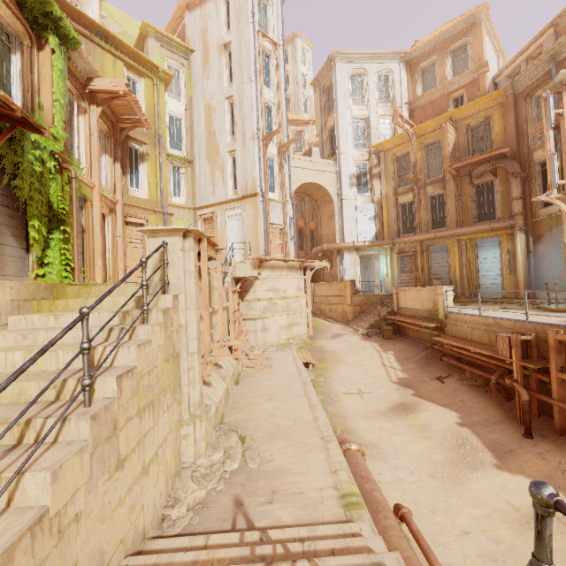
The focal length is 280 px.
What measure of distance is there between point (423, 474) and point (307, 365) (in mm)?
6952

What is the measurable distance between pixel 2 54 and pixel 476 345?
17834mm

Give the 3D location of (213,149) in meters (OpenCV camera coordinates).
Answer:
(-5.08, -9.74, 20.72)

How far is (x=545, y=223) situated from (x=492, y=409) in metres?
12.4

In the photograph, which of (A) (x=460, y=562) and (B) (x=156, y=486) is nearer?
(B) (x=156, y=486)

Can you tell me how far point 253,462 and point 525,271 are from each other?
18536mm

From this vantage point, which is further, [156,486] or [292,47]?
[292,47]

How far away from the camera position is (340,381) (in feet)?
40.3

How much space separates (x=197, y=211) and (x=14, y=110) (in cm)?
1521

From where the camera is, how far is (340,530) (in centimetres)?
362

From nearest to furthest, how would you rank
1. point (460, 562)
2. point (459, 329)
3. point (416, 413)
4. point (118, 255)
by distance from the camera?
point (460, 562), point (416, 413), point (459, 329), point (118, 255)

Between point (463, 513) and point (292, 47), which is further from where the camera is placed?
point (292, 47)

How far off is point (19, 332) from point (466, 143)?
2447 cm

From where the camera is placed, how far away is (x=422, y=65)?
23406 mm

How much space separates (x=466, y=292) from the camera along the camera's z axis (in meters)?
18.9

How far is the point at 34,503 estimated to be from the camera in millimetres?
2143

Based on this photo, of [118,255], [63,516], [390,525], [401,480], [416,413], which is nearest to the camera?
[63,516]

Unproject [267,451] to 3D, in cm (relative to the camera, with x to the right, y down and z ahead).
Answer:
(-32, 348, 585)

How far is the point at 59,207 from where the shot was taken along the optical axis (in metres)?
9.25

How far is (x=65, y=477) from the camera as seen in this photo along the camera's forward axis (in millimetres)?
2311

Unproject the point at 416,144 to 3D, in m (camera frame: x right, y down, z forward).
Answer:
(10.24, -10.58, 21.62)

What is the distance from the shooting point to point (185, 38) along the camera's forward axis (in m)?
22.7

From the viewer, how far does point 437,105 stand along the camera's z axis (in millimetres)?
22578
